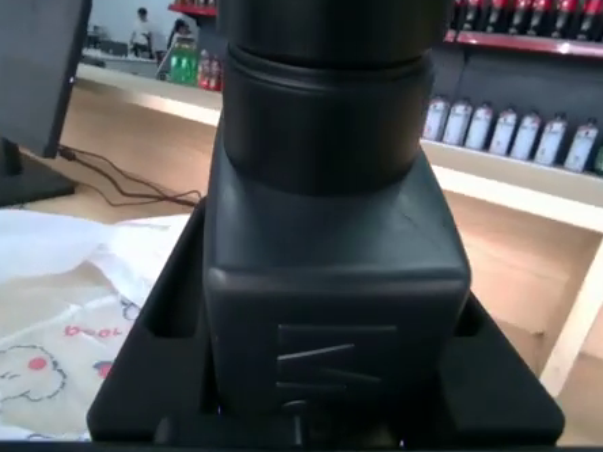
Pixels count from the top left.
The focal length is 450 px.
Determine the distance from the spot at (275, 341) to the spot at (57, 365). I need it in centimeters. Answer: They're about 37.3 centimeters apart.
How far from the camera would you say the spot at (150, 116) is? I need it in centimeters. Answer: Estimated at 75.1 centimeters.
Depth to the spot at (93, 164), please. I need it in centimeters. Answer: Approximately 82.0 centimeters.
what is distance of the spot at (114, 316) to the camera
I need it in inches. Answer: The spot at (114, 316) sits about 16.6 inches away.
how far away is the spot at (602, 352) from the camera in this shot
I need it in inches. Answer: Estimated at 19.2 inches.
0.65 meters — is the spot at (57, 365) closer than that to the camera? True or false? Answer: True.
